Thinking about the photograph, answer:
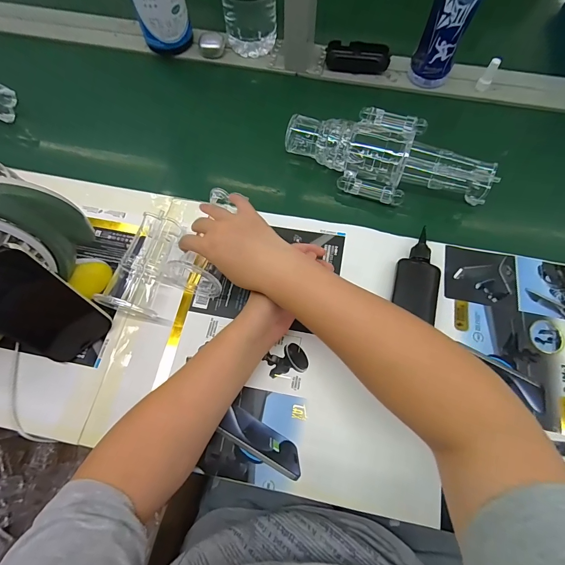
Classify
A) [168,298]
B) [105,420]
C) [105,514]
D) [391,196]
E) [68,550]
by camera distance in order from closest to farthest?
1. [68,550]
2. [105,514]
3. [105,420]
4. [168,298]
5. [391,196]

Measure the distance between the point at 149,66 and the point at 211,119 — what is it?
0.176 m

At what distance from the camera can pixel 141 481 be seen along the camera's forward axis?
1.007 feet

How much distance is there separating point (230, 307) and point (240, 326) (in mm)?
88

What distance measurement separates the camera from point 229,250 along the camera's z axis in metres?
0.350

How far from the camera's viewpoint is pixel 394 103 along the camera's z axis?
636 millimetres

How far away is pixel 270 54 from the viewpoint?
619mm

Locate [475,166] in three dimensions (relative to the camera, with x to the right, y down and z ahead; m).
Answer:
(0.269, -0.162, 0.467)

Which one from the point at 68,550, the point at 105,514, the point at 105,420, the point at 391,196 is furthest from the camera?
the point at 391,196

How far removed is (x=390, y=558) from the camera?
408 mm

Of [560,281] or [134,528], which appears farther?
[560,281]

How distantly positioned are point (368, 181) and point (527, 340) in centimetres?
29.5

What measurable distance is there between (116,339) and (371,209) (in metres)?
0.406

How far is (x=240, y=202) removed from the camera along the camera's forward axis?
387mm

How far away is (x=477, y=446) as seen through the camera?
0.756 feet

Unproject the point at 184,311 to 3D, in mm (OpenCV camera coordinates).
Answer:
(-125, 38, 429)

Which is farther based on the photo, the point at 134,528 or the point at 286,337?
the point at 286,337

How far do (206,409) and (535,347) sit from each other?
1.303 ft

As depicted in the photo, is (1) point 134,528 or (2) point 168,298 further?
(2) point 168,298

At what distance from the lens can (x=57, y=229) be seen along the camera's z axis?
351 millimetres

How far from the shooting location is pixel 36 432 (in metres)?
0.382

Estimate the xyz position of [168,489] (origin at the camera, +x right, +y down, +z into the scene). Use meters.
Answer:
(-0.111, 0.201, 0.325)

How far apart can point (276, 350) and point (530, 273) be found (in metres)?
0.357
